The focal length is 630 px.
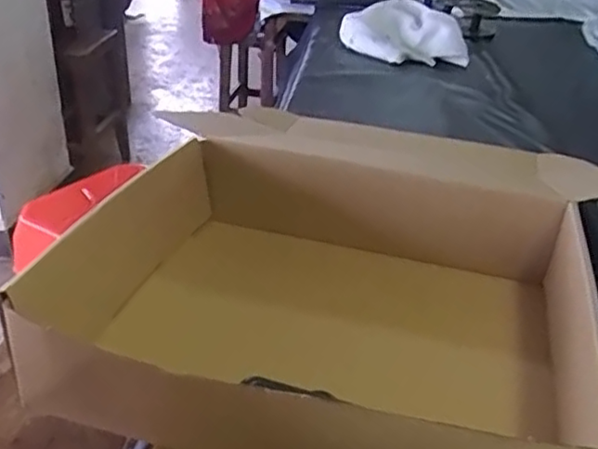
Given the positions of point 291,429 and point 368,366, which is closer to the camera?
point 291,429

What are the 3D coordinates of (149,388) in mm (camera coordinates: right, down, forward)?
(-78, 85, 327)

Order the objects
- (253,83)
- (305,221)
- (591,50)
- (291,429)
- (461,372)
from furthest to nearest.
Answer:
(253,83) > (591,50) > (305,221) > (461,372) > (291,429)

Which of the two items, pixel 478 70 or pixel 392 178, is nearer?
pixel 392 178

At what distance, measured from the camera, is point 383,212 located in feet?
1.814

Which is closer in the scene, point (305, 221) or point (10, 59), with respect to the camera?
point (305, 221)

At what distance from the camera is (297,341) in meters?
0.467

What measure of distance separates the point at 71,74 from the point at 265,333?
1850mm

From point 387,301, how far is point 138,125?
2388mm

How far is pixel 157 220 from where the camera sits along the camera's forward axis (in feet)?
2.122

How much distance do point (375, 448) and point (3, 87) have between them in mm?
1681

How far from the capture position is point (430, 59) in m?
1.197

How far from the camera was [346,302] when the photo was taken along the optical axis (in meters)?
0.490

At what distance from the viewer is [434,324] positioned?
0.475 meters

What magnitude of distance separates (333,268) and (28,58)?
1574 millimetres

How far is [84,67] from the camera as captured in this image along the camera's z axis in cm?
212.1

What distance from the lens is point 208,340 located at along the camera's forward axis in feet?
1.566

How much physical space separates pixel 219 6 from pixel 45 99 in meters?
0.753

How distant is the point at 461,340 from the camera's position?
466mm

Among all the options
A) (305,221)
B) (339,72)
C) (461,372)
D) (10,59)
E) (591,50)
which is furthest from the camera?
(10,59)

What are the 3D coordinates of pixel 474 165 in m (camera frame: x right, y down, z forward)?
(0.229, -0.076, 0.818)

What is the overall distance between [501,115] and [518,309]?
53.4cm

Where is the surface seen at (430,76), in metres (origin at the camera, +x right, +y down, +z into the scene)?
(0.234, -0.263, 1.122)
